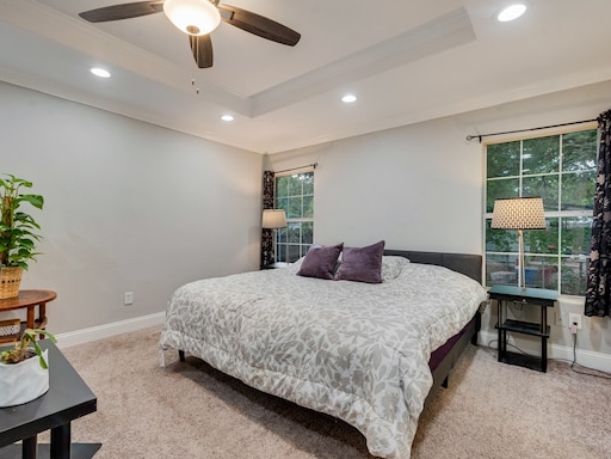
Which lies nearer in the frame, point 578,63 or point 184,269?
point 578,63

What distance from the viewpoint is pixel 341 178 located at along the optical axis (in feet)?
13.7

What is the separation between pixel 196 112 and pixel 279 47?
1371 millimetres

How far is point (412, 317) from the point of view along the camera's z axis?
1807 mm

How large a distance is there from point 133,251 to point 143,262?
0.18 meters

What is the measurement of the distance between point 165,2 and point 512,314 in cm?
358

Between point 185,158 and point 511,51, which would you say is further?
point 185,158

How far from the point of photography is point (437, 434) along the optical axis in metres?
1.79

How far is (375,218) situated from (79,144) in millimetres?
3261

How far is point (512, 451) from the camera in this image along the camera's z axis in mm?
1685

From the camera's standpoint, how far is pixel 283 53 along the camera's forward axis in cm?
260

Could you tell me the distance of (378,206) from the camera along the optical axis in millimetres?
3848

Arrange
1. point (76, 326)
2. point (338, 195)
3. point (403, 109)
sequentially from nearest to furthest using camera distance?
1. point (76, 326)
2. point (403, 109)
3. point (338, 195)

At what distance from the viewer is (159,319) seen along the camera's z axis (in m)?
3.64

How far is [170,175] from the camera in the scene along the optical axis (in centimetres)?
371

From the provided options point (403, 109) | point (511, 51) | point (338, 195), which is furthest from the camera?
point (338, 195)

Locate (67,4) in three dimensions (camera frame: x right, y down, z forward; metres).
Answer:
(-1.58, -1.49, 2.02)

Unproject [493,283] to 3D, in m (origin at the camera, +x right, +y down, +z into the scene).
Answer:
(1.84, 0.54, 3.20)

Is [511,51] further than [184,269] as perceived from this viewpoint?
No

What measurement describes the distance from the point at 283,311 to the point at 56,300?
2356mm

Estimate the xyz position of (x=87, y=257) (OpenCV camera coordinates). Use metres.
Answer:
(-2.18, 0.28, 3.03)

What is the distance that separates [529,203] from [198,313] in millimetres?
2760

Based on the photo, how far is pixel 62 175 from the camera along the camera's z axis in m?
2.86
